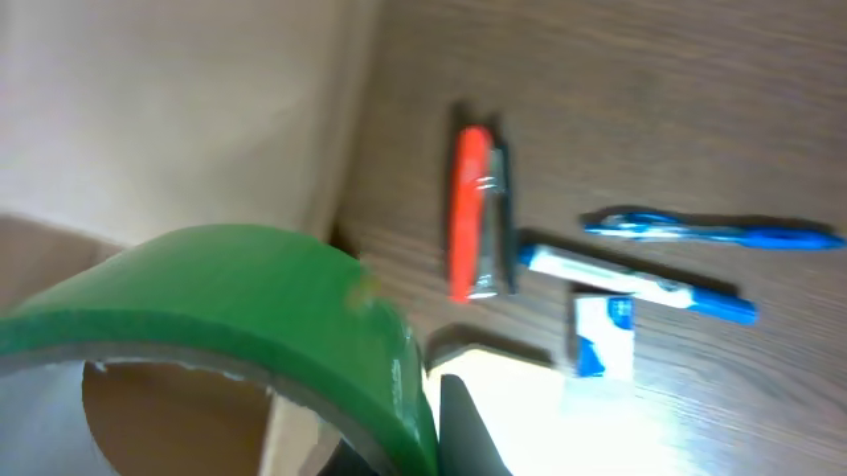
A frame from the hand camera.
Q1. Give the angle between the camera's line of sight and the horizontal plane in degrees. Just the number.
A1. 79

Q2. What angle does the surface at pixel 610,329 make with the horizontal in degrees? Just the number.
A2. 3

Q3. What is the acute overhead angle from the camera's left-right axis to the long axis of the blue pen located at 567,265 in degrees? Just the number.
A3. 15

